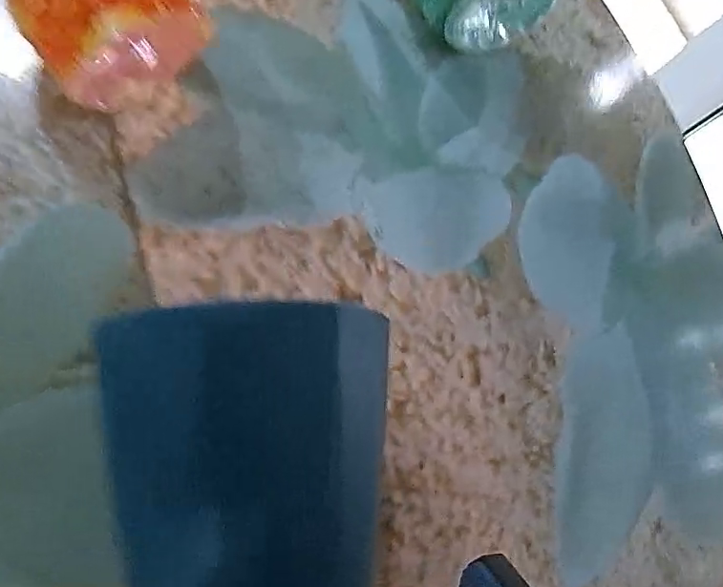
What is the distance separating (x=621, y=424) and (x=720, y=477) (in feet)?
0.287

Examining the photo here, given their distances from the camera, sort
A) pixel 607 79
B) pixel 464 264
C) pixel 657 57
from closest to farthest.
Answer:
pixel 464 264, pixel 607 79, pixel 657 57

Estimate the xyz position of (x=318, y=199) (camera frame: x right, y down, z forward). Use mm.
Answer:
(-15, -34, 213)

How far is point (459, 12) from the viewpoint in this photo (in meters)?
0.230

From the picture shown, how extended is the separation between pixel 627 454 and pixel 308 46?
0.220 m

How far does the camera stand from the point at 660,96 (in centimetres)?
32.9

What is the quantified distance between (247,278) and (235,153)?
0.161 ft

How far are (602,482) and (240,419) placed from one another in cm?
17.7

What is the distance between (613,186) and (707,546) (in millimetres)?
184

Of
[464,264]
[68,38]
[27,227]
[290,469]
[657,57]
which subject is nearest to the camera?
[290,469]

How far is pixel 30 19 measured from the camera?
0.501 ft

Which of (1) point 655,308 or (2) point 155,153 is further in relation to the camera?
(1) point 655,308

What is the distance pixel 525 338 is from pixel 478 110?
10.5 centimetres

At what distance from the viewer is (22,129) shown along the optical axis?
0.183 metres

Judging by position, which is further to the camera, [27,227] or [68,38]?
[27,227]

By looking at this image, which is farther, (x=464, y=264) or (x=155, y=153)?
(x=464, y=264)

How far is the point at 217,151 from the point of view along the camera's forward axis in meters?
0.205

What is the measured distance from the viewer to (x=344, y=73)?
0.237 m

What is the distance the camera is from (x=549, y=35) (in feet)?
0.987

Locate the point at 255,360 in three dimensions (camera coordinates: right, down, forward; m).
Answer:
(-0.021, 0.013, 0.115)

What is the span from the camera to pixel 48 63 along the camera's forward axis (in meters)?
0.160

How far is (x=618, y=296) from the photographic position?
0.840ft

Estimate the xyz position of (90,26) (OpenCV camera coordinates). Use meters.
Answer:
(-0.074, -0.083, 0.149)
